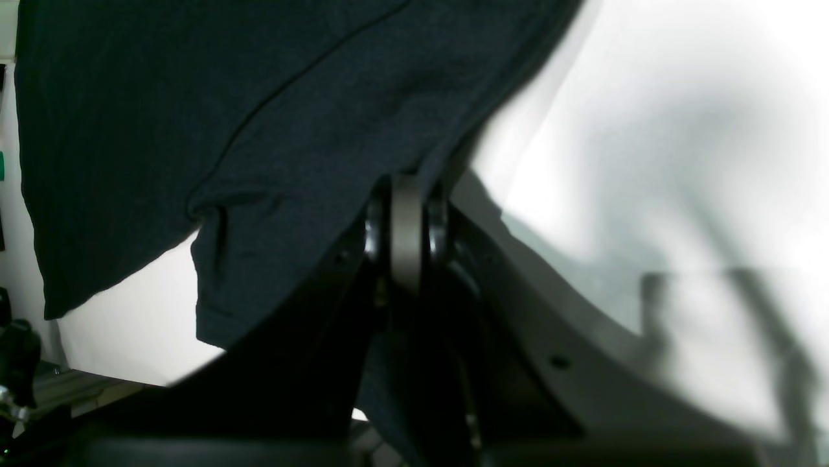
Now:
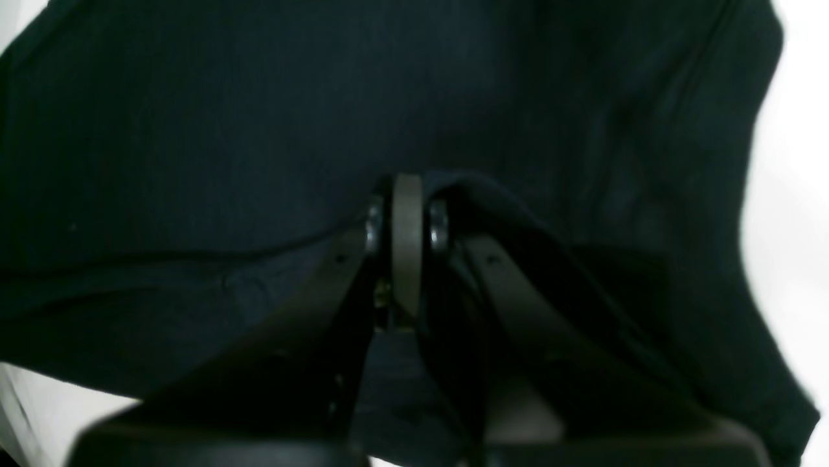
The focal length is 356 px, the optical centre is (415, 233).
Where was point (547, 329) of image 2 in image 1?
on the gripper
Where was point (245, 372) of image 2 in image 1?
on the gripper
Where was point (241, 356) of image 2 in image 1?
on the gripper
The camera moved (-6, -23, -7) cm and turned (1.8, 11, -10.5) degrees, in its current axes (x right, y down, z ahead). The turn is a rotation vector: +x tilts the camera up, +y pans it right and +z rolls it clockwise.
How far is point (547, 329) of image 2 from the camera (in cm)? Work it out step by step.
Match in image 1: it moves with the camera, so can't triangulate
Depth by eye ~ 6.4 cm
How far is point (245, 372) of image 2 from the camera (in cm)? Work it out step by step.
Match in image 1: it moves with the camera, so can't triangulate
Depth by eye ~ 5.5 cm
